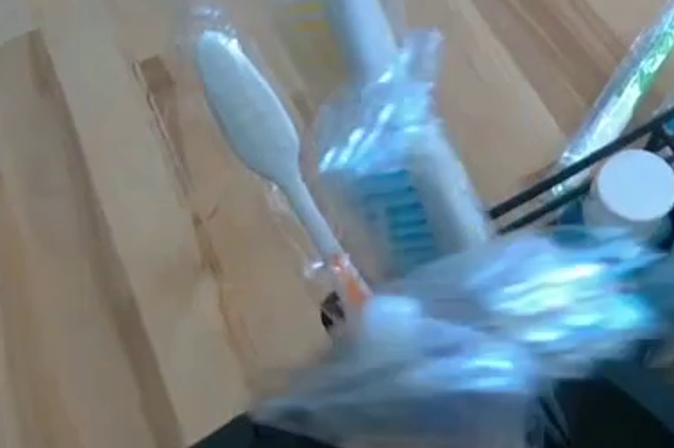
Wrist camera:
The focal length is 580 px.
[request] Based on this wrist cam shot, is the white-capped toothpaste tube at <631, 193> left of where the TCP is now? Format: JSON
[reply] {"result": false}
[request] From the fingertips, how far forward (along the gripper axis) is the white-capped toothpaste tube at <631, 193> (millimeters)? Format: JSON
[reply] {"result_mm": 58}
